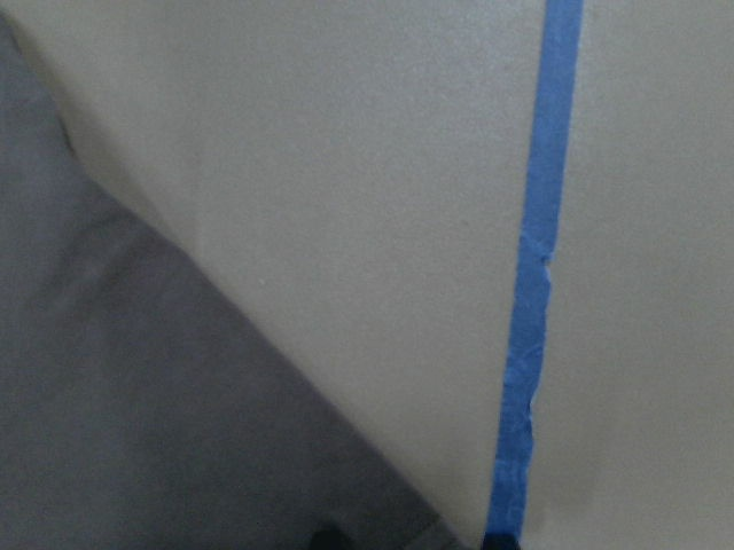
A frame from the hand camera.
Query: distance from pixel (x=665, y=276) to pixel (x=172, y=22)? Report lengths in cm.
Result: ~15.7 cm
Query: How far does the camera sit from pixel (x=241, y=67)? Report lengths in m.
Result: Around 0.151 m.
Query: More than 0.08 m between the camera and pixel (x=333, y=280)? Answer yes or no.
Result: yes
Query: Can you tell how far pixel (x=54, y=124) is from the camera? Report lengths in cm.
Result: I'd say 15.3 cm.
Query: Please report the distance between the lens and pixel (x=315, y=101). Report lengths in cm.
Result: Roughly 15.1 cm.
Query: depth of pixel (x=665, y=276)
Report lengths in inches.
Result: The camera is 5.8 in from pixel (x=665, y=276).
